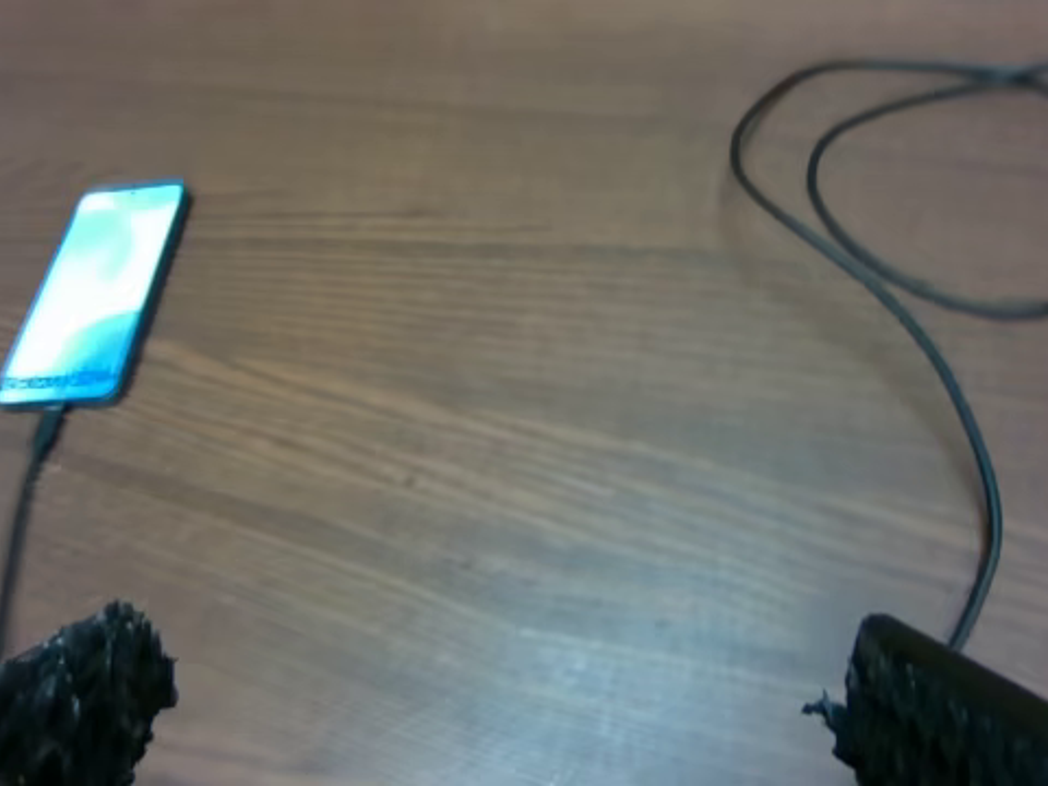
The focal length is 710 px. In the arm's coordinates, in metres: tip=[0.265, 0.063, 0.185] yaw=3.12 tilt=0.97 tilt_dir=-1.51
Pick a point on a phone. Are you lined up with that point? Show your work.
Phone: pixel (75, 348)
Where the gripper would land if lowered straight down: (571, 750)
Offset right in the image ≈ -0.268 m
Offset up in the image ≈ 0.200 m
Image right, in the arm's axes = (cos(yaw), sin(yaw)) = (cos(3.12), sin(3.12)) = (-1.000, 0.022)
Image up, in the arm's axes = (-sin(yaw), cos(yaw)) = (-0.022, -1.000)
Move = offset right · image right + offset up · image up = -0.268 · (-1.000, 0.022) + 0.200 · (-0.022, -1.000) = (0.264, -0.206) m
Target = tip + move = (0.265, 0.063) + (0.264, -0.206) = (0.529, -0.143) m
Distance to move = √(0.264² + (-0.206)²) = 0.335 m
Lined up (within 0.02 m)? 0.335 ≥ 0.02, so no
